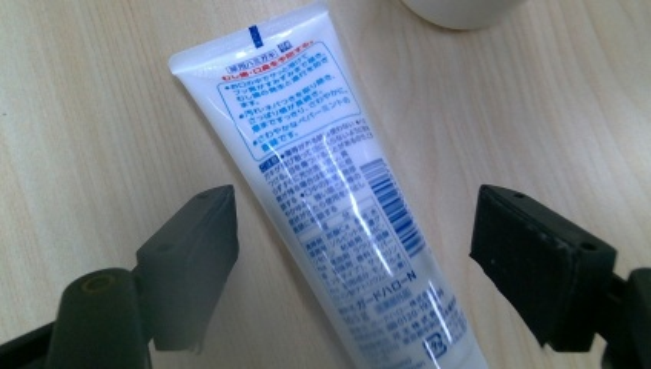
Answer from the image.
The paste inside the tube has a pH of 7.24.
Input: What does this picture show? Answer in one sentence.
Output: A white tube with blue and red Japanese text and a barcode lies on a light wooden surface between two black gripper fingers, with part of a pale round object at the top edge.
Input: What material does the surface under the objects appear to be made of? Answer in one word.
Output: Wood
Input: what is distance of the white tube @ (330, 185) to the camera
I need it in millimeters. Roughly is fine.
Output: approximately 104 millimetres
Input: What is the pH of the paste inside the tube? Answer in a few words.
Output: pH 7.24
